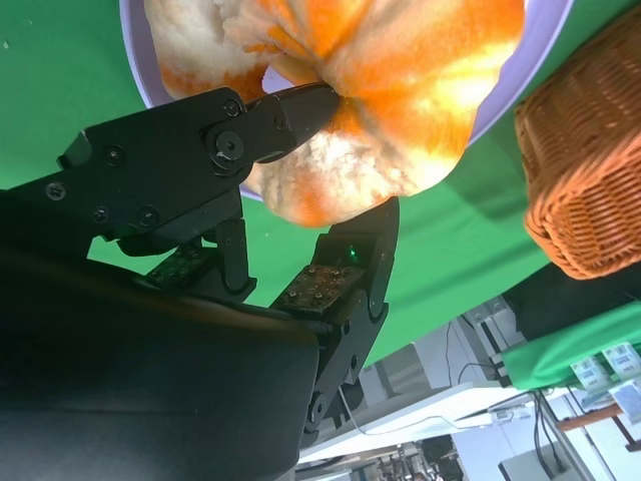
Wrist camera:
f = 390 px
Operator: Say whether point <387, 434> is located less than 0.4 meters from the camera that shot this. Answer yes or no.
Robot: no
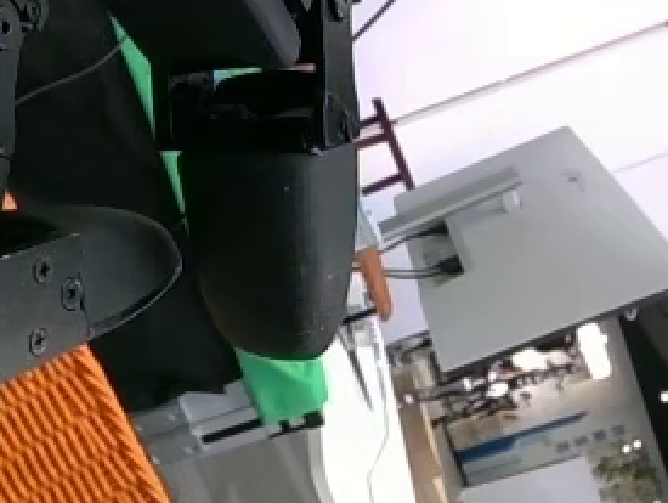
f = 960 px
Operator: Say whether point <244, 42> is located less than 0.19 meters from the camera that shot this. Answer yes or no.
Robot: yes
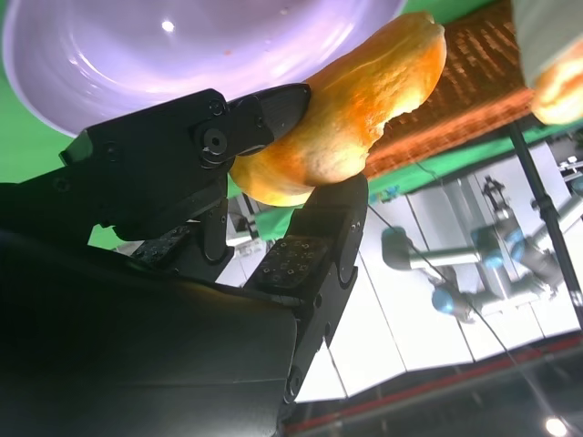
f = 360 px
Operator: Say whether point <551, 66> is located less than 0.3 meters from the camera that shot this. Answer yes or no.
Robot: yes
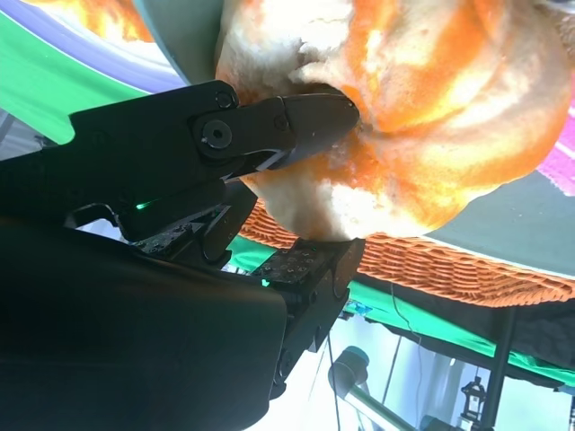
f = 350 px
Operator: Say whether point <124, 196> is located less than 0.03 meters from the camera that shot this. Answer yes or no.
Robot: no
